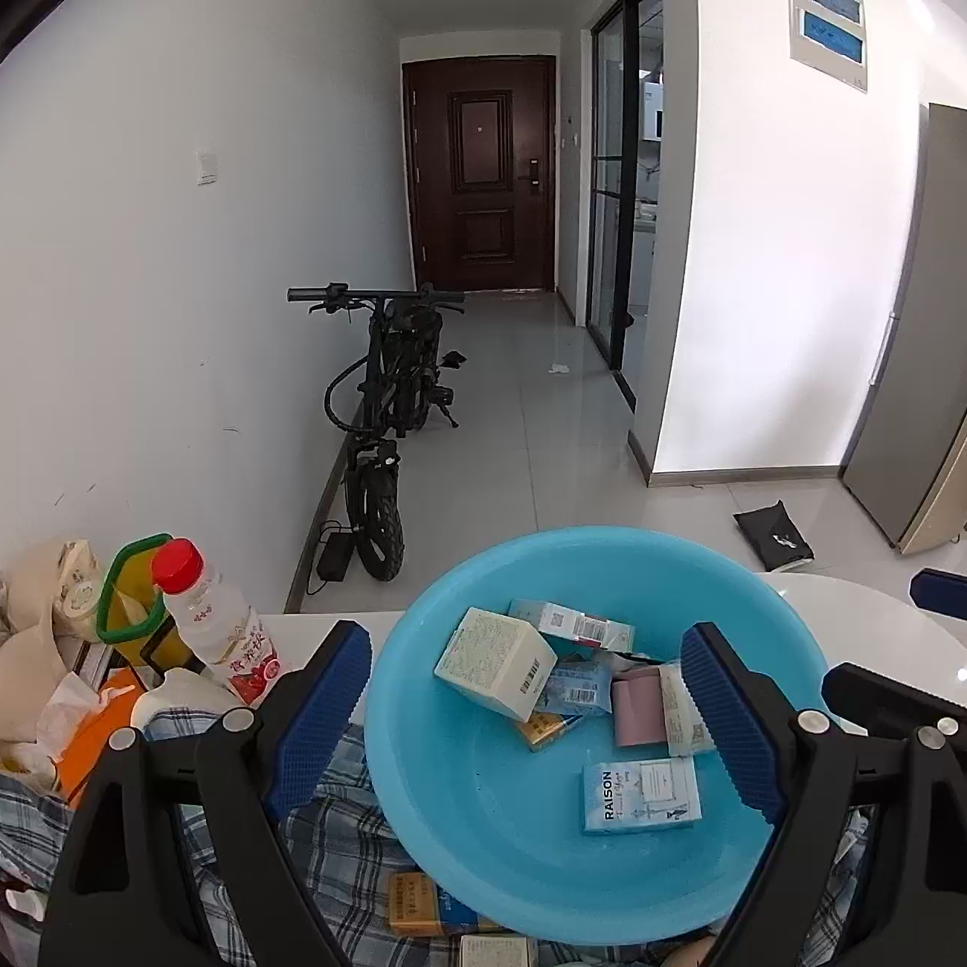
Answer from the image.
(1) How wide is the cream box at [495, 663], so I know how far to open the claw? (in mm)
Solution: approximately 77mm
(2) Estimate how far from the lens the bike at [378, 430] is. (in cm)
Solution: approximately 124cm
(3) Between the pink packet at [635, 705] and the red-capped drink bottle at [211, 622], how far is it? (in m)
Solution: approximately 0.33m
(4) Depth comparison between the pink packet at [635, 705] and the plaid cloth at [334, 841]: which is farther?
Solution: the pink packet
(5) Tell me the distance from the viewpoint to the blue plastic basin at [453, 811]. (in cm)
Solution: approximately 24cm
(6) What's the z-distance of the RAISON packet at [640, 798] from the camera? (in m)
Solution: approximately 0.27m
